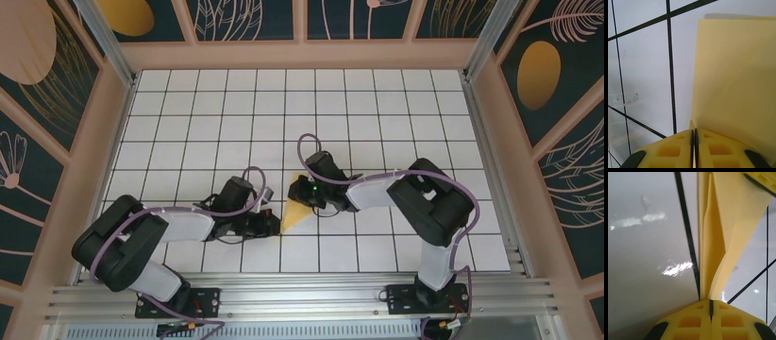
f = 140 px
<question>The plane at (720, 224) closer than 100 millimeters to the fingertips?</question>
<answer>Yes</answer>
